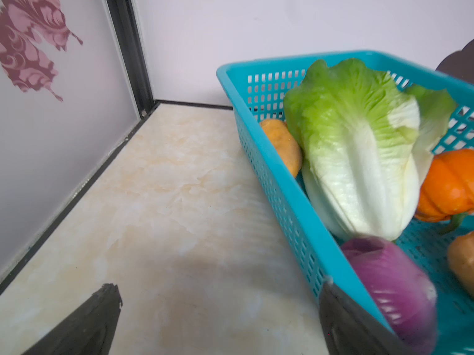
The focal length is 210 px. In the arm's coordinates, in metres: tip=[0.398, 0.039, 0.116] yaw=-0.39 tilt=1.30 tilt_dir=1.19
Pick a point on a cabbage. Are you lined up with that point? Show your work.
Cabbage: at (357, 128)
Going straight down, the gripper lands at: (217, 349)
Error right in the picture ≈ 0.129 m
Error up in the picture ≈ 0.131 m
Picture right, in the arm's axes = (cos(yaw), sin(yaw)) = (cos(-0.39), sin(-0.39)) = (0.925, -0.380)
Picture up, in the arm's axes = (-sin(yaw), cos(yaw)) = (0.380, 0.925)
Move = error right * picture right + error up * picture up = 0.129 * (0.925, -0.380) + 0.131 * (0.380, 0.925) = (0.169, 0.072) m
Target = tip + move = (0.398, 0.039) + (0.169, 0.072) = (0.567, 0.111) m
Length of the move = sqrt(0.169^2 + 0.072^2) = 0.184 m
Lined up (within 0.02 m)? 0.184 >= 0.02, so no
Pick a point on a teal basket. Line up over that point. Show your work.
Teal basket: at (458, 346)
Going straight down, the gripper lands at: (217, 349)
Error right in the picture ≈ 0.172 m
Error up in the picture ≈ -0.003 m
Picture right, in the arm's axes = (cos(yaw), sin(yaw)) = (cos(-0.39), sin(-0.39)) = (0.925, -0.380)
Picture up, in the arm's axes = (-sin(yaw), cos(yaw)) = (0.380, 0.925)
Move = error right * picture right + error up * picture up = 0.172 * (0.925, -0.380) + (-0.003) * (0.380, 0.925) = (0.158, -0.068) m
Target = tip + move = (0.398, 0.039) + (0.158, -0.068) = (0.556, -0.029) m
Length of the move = sqrt(0.158^2 + (-0.068)^2) = 0.172 m
Lined up before the move (within 0.02 m)? 0.172 >= 0.02, so no
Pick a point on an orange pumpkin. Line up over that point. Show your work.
Orange pumpkin: at (450, 184)
Going straight down, the gripper lands at: (217, 349)
Error right in the picture ≈ 0.210 m
Error up in the picture ≈ 0.096 m
Picture right, in the arm's axes = (cos(yaw), sin(yaw)) = (cos(-0.39), sin(-0.39)) = (0.925, -0.380)
Picture up, in the arm's axes = (-sin(yaw), cos(yaw)) = (0.380, 0.925)
Move = error right * picture right + error up * picture up = 0.210 * (0.925, -0.380) + 0.096 * (0.380, 0.925) = (0.231, 0.009) m
Target = tip + move = (0.398, 0.039) + (0.231, 0.009) = (0.629, 0.048) m
Length of the move = sqrt(0.231^2 + 0.009^2) = 0.231 m
Lined up before the move (within 0.02 m)? 0.231 >= 0.02, so no
